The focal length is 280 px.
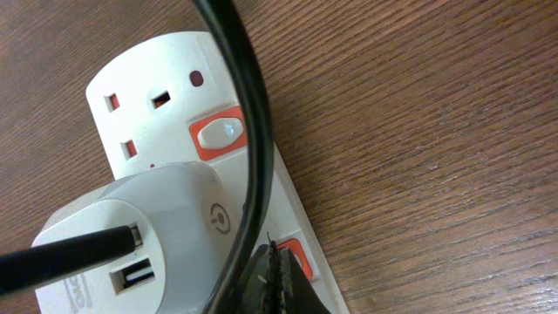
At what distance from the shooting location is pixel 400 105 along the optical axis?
112 millimetres

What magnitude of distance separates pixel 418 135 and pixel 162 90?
10.2cm

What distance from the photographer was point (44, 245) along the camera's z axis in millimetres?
58

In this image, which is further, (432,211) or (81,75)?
(81,75)

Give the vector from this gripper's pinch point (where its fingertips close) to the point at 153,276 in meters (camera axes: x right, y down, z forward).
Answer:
(-0.033, -0.003, -0.020)

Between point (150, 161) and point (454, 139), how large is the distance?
0.391 feet

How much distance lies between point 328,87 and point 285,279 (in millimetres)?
81

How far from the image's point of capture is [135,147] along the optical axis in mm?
117

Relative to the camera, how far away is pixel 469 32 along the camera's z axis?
0.345 ft

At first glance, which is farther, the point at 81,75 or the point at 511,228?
the point at 81,75

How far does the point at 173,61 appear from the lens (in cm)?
11.2

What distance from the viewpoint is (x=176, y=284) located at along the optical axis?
0.240ft

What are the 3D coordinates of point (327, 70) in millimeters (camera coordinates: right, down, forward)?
(22, -37, 121)

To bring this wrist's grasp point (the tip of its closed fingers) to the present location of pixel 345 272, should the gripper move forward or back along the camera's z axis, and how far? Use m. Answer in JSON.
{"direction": "forward", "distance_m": 0.023}

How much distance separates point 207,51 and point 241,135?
0.037 m

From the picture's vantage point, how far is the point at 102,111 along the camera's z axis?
123 mm

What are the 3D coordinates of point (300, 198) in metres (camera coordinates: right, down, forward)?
(0.010, 0.018, 0.123)

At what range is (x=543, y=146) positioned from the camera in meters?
0.098

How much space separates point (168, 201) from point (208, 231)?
0.045ft

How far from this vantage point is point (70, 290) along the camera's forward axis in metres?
0.082

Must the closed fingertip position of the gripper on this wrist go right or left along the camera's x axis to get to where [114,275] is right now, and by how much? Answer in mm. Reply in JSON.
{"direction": "left", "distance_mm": 45}

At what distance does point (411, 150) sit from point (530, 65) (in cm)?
4.9

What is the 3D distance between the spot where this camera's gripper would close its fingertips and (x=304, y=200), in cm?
3.4

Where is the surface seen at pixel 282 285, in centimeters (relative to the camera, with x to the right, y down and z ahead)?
(0.1, 3.1, 6.7)
